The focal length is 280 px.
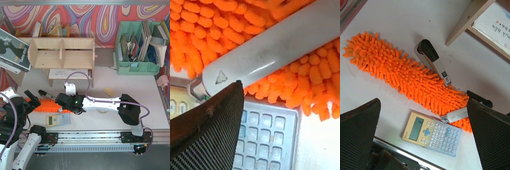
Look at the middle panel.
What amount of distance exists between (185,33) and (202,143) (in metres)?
0.140

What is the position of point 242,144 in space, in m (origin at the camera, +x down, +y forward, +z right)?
(0.048, 0.240, -0.010)

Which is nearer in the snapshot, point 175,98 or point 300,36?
point 300,36

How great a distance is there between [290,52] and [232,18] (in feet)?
0.164

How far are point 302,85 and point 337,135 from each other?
6.7 centimetres

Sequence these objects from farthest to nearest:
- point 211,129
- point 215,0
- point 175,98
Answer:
point 175,98
point 215,0
point 211,129

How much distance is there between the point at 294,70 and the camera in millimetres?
190

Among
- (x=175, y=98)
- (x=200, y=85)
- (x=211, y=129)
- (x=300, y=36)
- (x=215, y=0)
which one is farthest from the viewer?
(x=175, y=98)

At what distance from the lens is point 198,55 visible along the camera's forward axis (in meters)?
0.218

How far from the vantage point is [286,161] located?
9.16 inches

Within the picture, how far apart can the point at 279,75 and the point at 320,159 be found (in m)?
0.090

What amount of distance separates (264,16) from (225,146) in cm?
10.4

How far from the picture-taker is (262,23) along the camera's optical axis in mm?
190

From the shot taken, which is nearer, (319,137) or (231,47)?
(231,47)

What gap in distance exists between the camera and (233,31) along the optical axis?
0.659 ft

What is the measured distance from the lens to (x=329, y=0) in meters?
0.166

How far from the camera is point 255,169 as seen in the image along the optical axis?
24.4 cm

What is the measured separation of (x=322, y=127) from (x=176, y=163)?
175 mm

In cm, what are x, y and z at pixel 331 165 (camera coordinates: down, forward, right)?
(6.8, 23.7, 6.5)

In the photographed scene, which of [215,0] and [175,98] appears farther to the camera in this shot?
[175,98]

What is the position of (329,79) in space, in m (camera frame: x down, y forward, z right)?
(-0.004, 0.183, 0.049)

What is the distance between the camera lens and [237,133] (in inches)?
5.78

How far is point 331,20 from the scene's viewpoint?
166 millimetres
